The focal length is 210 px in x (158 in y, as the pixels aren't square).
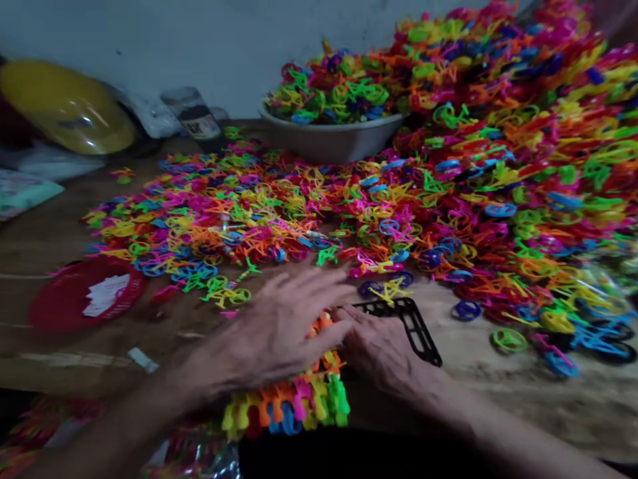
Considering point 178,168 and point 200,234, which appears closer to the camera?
point 200,234

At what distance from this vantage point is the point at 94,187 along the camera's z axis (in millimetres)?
573

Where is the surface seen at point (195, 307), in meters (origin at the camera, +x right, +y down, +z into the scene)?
(-0.188, 0.138, 0.327)

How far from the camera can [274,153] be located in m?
0.517

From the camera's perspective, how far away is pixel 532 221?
268 millimetres

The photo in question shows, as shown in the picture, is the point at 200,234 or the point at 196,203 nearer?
the point at 200,234

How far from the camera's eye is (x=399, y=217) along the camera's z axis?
31.8cm

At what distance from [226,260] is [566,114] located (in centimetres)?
54.3

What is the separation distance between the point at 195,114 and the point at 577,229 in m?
0.771

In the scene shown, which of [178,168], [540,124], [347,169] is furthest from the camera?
[178,168]

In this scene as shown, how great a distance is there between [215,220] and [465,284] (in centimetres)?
41.2

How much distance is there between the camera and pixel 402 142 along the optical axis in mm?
408

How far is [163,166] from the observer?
550mm

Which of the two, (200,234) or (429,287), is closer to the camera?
(429,287)

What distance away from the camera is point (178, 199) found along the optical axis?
1.379 ft

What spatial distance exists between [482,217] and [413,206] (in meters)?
0.092

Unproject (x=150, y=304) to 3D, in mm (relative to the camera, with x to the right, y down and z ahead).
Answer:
(-268, 137, 343)

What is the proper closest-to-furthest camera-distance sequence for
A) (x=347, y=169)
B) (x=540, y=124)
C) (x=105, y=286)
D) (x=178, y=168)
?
(x=540, y=124) → (x=105, y=286) → (x=347, y=169) → (x=178, y=168)

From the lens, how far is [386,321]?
23.0cm

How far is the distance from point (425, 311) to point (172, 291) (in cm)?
38.8

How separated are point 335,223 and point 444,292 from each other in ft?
0.761

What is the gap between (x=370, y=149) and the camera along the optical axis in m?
0.449

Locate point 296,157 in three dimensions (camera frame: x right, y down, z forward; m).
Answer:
(-0.054, -0.267, 0.511)
